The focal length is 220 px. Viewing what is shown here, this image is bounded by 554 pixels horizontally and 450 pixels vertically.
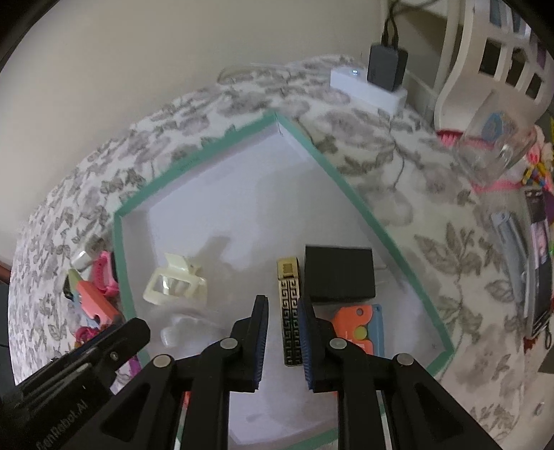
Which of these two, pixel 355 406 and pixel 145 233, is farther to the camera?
pixel 145 233

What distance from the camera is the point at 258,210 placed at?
0.213m

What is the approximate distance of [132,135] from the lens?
347 mm

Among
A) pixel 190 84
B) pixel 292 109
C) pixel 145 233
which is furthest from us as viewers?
pixel 190 84

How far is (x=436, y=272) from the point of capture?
15.8 centimetres

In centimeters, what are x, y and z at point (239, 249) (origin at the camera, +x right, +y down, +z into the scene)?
(-3.4, 2.2, 19.8)

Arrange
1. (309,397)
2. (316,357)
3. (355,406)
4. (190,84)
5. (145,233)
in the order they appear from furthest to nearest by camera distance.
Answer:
(190,84) → (145,233) → (309,397) → (316,357) → (355,406)

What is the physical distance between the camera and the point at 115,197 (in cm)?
27.5

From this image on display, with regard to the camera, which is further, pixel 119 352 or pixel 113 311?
pixel 113 311

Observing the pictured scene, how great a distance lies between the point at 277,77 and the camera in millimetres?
333

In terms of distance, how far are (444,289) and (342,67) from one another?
1.105ft

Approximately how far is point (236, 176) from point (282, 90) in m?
0.185

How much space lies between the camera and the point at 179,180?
24.1 centimetres

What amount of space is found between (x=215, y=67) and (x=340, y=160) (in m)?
0.350

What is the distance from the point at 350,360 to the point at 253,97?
358 millimetres

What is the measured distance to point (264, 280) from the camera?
0.182 metres

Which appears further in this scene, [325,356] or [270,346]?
[270,346]

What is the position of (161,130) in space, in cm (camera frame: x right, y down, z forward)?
(-20.2, -17.1, 32.4)

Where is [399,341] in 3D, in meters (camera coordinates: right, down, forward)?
(0.099, 0.091, 0.139)

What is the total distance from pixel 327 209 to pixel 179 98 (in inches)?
15.26

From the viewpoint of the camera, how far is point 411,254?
17.0 centimetres

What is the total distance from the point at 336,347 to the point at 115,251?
233 millimetres

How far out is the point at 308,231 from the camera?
19.5 cm
